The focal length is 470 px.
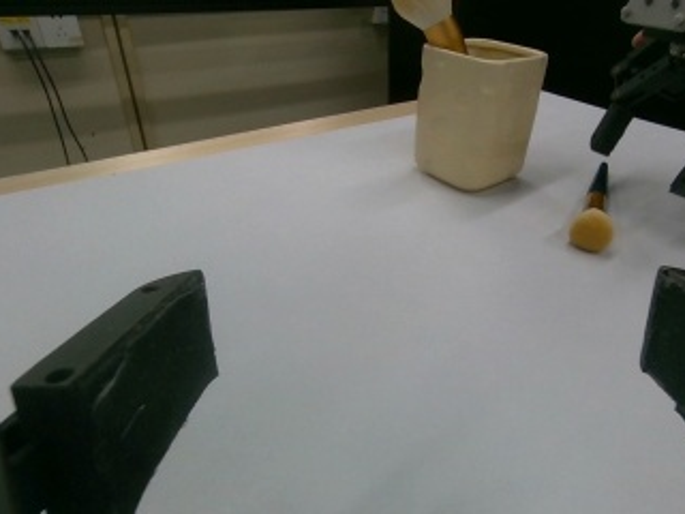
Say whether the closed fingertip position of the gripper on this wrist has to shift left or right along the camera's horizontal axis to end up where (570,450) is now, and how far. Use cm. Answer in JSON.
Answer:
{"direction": "right", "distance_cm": 7.7}

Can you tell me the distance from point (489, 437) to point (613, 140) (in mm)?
304

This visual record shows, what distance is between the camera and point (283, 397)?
215 millimetres

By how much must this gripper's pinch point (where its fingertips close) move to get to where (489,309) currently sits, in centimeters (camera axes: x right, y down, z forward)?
(6.7, 2.3, 15.3)

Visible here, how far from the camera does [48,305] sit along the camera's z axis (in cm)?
26.9

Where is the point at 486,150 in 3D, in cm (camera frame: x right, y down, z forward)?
(11.7, -8.5, 36.5)

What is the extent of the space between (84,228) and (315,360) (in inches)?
8.25

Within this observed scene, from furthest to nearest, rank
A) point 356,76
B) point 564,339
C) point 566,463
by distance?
point 356,76 > point 564,339 > point 566,463

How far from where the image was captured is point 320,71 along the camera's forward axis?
167.4cm

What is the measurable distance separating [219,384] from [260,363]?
0.070ft

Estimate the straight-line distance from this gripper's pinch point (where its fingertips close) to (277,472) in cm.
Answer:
11.4

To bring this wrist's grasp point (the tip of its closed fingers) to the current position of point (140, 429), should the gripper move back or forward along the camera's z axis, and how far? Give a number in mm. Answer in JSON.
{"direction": "back", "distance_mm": 42}

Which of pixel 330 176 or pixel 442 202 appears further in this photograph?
pixel 330 176

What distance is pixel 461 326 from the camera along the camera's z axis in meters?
0.25

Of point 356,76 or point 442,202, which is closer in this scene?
point 442,202

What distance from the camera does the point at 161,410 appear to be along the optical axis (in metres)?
0.08

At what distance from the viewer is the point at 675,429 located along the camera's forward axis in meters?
0.20

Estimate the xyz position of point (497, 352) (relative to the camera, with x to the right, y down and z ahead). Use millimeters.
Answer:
(81, 50, 236)

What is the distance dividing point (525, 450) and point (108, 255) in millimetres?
270

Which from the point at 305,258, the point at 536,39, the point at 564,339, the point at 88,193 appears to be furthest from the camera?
the point at 536,39

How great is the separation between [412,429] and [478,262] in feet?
0.47

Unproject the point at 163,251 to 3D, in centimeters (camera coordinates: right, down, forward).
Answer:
(-11.6, -0.3, 31.4)

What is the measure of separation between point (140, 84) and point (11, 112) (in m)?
0.32

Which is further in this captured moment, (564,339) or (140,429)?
(564,339)

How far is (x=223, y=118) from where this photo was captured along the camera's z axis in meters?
1.56

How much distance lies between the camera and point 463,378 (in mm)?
223

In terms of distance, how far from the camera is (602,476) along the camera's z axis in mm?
178
